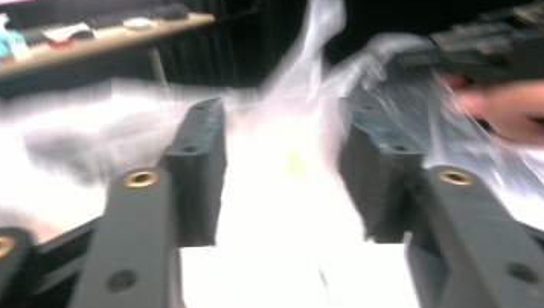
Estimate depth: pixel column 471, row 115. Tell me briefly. It's roughly 23.1 cm from the lens.
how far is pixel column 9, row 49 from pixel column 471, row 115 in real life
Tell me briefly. About 126.7 cm.
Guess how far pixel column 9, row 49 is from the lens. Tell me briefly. Somewhere near 99.8 cm.
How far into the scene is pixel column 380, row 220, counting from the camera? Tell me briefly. Its depth is about 8.6 cm.
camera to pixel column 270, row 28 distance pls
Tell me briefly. That's 132.9 cm.
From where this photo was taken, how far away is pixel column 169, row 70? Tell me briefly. Pixel column 169, row 70 sits about 194.8 cm away.
